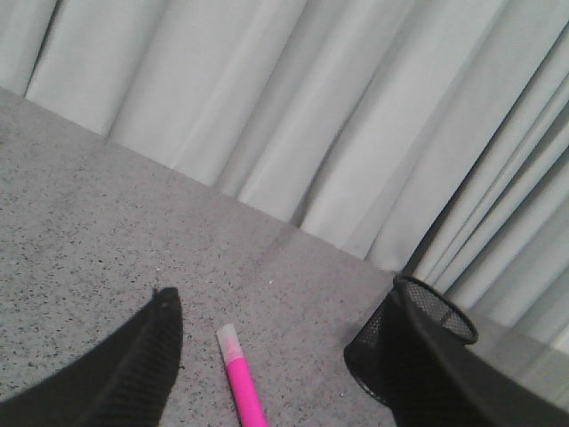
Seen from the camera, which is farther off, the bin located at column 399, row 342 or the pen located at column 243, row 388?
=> The pen, I'd say.
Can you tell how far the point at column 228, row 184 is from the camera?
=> 66.3 centimeters from the camera.
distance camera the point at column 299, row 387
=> About 36.5 centimeters from the camera.
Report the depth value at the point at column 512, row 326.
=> Looks like 87.2 centimeters.
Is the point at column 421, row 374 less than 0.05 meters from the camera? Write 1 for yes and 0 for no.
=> 0
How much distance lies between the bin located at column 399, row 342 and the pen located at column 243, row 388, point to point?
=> Around 23.4 centimeters, point to point.
